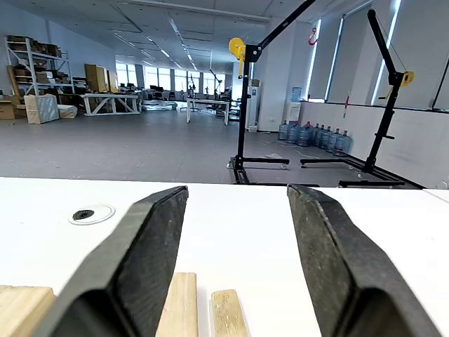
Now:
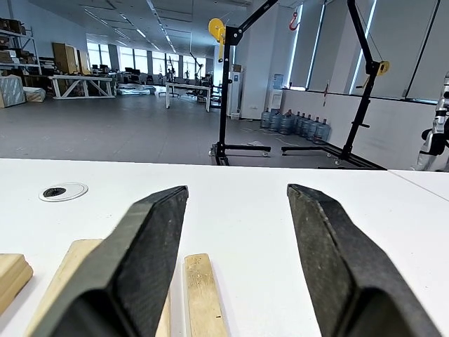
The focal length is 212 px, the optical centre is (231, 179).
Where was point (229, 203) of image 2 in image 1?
[253, 229]
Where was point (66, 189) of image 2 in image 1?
[94, 212]
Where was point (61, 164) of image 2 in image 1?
[90, 185]
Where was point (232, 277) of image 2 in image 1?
[261, 318]
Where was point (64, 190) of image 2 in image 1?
[93, 212]
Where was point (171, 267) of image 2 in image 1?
on the gripper
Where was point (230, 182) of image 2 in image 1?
[253, 205]
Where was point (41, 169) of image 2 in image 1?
[72, 190]
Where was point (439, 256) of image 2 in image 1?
out of view
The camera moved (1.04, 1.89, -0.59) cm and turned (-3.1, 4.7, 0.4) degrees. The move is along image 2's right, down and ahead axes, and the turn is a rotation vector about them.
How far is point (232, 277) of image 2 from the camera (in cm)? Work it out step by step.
Same point in image 1: (261, 318)
Lens distortion: small
Corrected for the turn = (261, 318) rotated by (3.1, -4.7, -0.4) degrees = (244, 301)
Shift in y = 301 - 277 = 24 px
Pixels from centre = 301 - 179 = 122 px
Depth = (focal length × move down - pixels from centre × move ahead) / shift = (212 × 1.89 - 122 × (-0.59)) / 24 = (400.68 - (-71.98)) / 24 = 472.66 / 24 = 19.7 cm
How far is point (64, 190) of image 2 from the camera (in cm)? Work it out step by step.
Same point in image 1: (93, 212)
Lens distortion: small
Corrected for the turn = (93, 212) rotated by (3.1, -4.7, -0.4) degrees = (68, 203)
Shift in y = 203 - 190 = 13 px
Pixels from centre = 203 - 179 = 24 px
Depth = (focal length × move down - pixels from centre × move ahead) / shift = (212 × 1.89 - 24 × (-0.59)) / 13 = (400.68 - (-14.16)) / 13 = 414.84 / 13 = 31.9 cm
